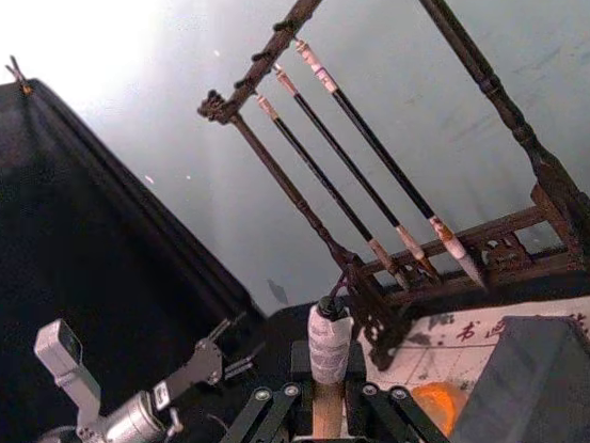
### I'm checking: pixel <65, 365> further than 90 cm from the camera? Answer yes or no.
no

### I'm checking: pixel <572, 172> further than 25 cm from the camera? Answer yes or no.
yes

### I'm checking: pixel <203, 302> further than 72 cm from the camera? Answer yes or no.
yes

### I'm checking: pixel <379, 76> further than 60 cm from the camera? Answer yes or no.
no

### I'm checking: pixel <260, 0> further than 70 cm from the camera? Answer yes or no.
no

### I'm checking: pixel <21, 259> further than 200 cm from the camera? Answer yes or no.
no

